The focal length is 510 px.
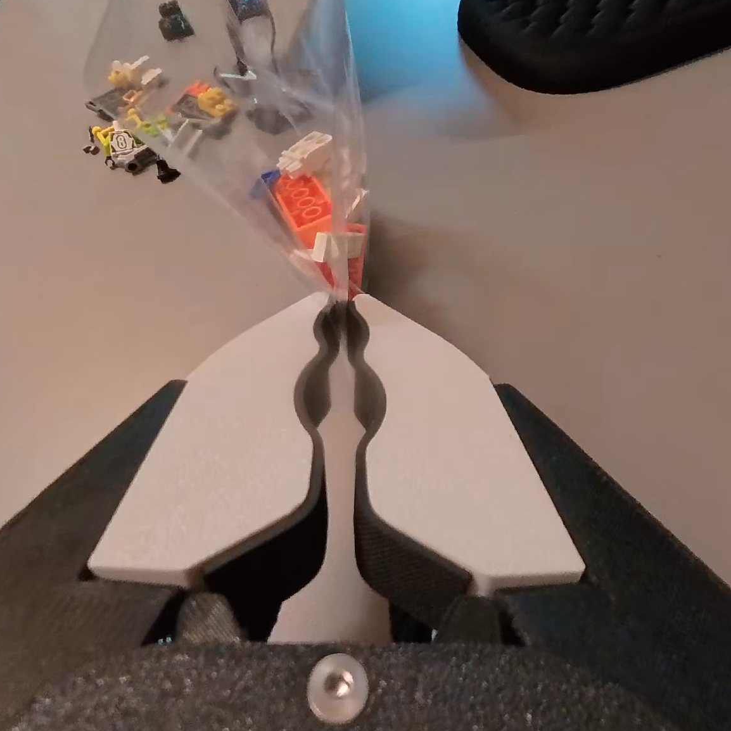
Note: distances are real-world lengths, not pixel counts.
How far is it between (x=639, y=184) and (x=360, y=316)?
18.5cm

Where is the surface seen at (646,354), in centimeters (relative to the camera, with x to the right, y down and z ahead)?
(10.3, -0.5, 19.3)

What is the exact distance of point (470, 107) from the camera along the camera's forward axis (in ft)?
0.896

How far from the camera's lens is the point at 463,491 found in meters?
0.076

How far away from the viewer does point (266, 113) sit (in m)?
0.250

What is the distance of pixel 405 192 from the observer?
0.249 metres

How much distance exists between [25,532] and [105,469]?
0.041 ft

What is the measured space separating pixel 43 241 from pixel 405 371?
260 mm

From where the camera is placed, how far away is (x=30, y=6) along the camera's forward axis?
423mm

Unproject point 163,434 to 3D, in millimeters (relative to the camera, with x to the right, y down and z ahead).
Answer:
(-33, 11, 82)

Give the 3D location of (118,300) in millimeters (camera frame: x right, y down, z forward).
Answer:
(-120, -32, 240)

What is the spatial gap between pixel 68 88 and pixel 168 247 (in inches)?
7.85

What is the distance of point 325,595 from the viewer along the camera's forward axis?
0.168 meters

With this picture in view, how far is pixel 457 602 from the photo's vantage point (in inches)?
2.56

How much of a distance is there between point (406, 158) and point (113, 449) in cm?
22.7

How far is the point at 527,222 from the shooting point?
23.0cm

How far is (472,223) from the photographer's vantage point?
9.22 inches

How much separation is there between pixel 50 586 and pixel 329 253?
116mm
